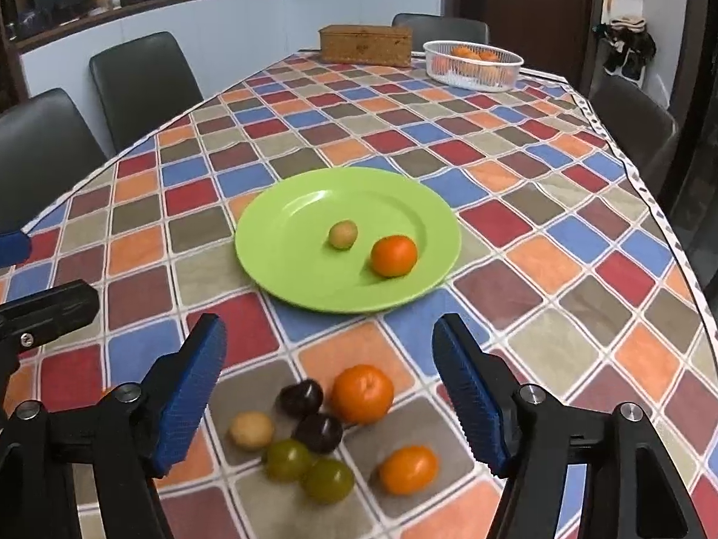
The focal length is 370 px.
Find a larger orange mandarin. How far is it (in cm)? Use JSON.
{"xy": [362, 394], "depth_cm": 21.2}
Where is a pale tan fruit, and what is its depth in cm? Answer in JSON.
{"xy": [251, 430], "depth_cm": 19.9}
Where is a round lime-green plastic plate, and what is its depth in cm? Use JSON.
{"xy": [276, 277], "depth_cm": 31.8}
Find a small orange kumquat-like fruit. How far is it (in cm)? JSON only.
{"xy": [408, 468], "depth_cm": 17.5}
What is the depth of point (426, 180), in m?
0.466
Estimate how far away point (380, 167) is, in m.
0.494
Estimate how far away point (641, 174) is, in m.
0.473
